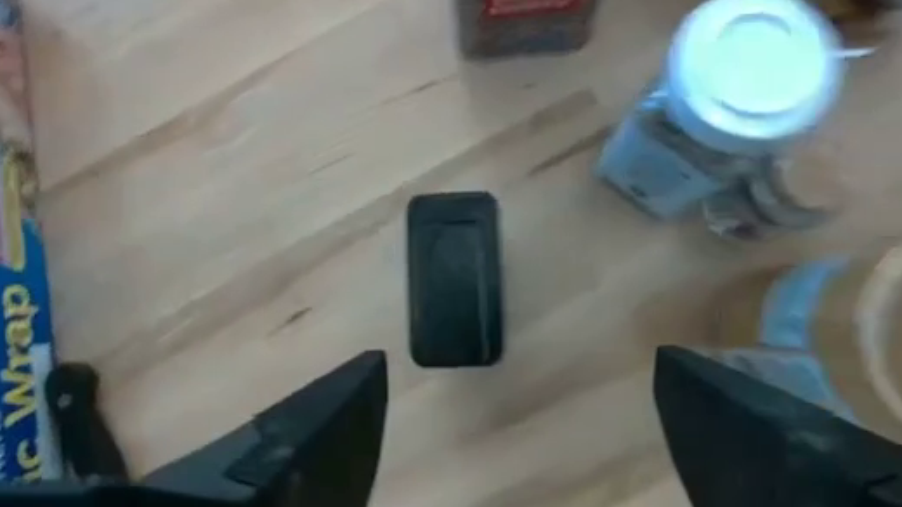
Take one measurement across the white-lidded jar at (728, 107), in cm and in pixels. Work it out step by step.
True size ~ 4.0 cm
Edges: (667, 67), (787, 147)
Apparent size = sqrt((787 - 667)**2 + (147 - 67)**2) = 144 px
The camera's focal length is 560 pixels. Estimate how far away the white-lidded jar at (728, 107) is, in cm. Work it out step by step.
Depth = focal length * true size / apparent size = 560 * 4.0 / 144 = 15.6 cm
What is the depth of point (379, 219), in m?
0.27
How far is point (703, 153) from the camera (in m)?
0.17
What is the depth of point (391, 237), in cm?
26.7
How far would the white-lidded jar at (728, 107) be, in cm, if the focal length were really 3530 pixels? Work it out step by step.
Depth = focal length * true size / apparent size = 3530 * 4.0 / 144 = 98.1 cm
